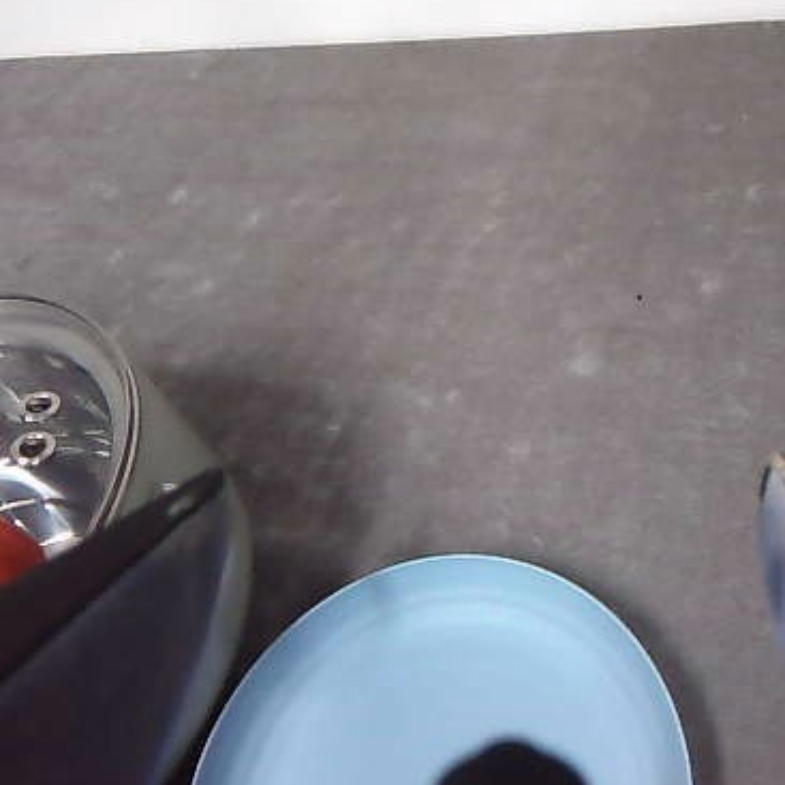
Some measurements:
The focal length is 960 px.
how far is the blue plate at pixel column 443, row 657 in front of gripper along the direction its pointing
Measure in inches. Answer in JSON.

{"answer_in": 9.0}

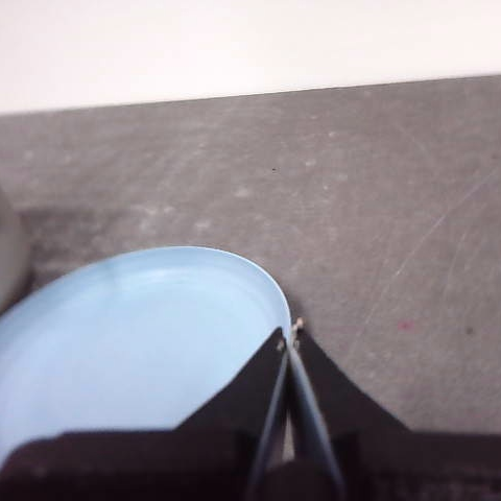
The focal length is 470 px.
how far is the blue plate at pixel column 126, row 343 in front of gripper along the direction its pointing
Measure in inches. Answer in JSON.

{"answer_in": 6.0}

